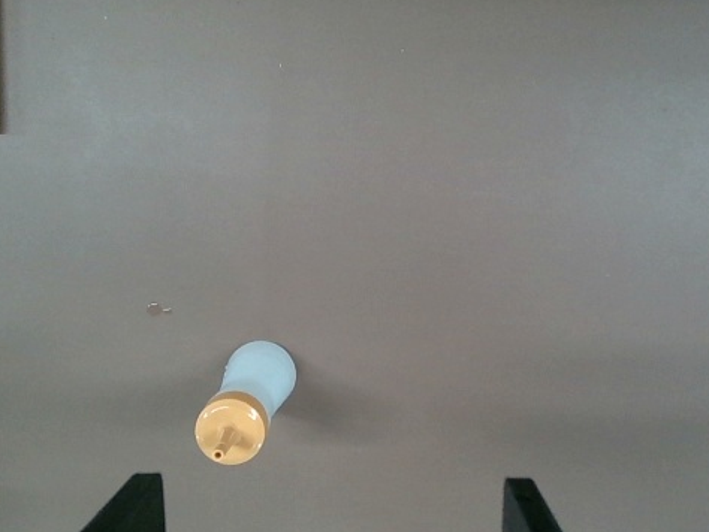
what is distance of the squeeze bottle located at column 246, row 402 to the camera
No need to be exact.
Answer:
17in.
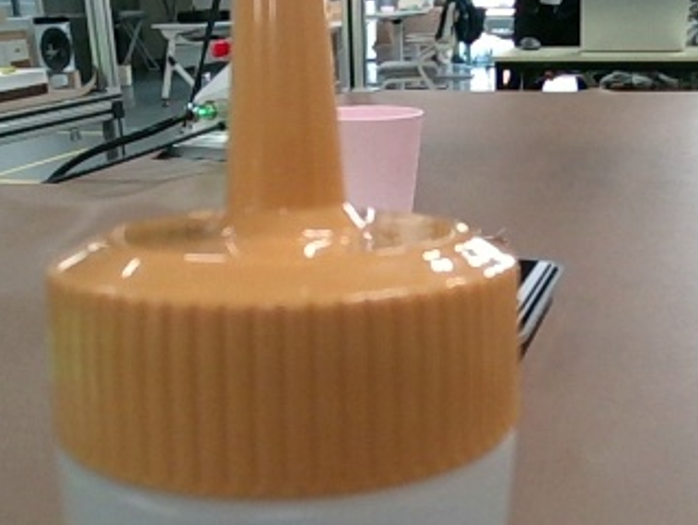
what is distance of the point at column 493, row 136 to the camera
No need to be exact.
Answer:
45in.
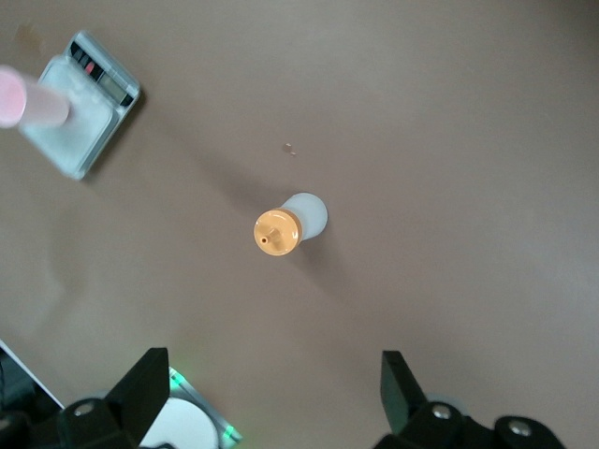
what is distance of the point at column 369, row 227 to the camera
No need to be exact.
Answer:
22in.
